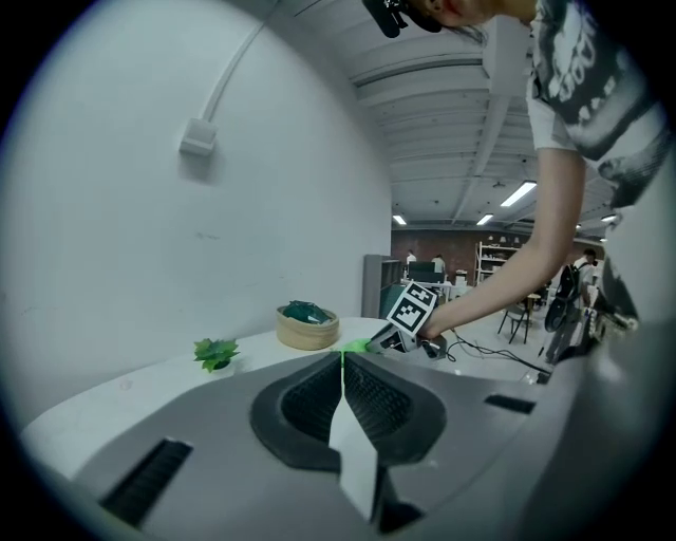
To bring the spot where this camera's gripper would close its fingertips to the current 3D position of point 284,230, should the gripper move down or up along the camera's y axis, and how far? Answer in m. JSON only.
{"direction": "up", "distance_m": 0.211}

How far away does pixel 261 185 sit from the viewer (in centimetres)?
47.7

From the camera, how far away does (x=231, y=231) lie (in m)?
0.415

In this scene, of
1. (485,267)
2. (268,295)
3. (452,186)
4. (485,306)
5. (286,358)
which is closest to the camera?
(485,306)

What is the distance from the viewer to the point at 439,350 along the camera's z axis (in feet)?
0.939

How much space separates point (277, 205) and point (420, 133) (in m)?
2.156

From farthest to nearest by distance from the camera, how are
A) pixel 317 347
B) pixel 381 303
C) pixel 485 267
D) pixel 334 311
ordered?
pixel 485 267, pixel 381 303, pixel 334 311, pixel 317 347

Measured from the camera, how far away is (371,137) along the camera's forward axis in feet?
4.136

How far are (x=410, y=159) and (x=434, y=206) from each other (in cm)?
230.6

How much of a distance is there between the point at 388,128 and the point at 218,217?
7.047ft

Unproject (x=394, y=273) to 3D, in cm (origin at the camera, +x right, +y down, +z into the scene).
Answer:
(56.3, 1.5, 157.6)

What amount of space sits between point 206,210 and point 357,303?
108.8 centimetres

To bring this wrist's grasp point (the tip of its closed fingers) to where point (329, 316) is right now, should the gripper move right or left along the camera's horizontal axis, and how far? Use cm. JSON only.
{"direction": "left", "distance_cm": 4.1}

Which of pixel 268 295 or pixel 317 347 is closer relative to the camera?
pixel 317 347

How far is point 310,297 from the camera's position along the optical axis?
0.739m

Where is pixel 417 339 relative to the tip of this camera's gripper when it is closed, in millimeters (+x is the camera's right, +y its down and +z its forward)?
(151, 85, 180)

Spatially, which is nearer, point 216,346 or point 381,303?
point 216,346

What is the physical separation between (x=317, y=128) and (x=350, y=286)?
97.2 cm

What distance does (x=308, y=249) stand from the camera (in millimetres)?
713

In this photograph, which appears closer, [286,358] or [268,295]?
[286,358]

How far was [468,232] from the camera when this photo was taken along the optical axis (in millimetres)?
4084

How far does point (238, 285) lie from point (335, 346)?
352mm

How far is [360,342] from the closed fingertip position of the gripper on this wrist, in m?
0.313

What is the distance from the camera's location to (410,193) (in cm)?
334.7

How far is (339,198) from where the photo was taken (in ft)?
2.924

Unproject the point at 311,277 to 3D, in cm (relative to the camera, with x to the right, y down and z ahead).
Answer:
(-13.3, 2.7, 73.8)

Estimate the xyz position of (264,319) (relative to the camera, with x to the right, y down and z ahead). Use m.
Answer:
(-0.270, 0.174, 0.533)
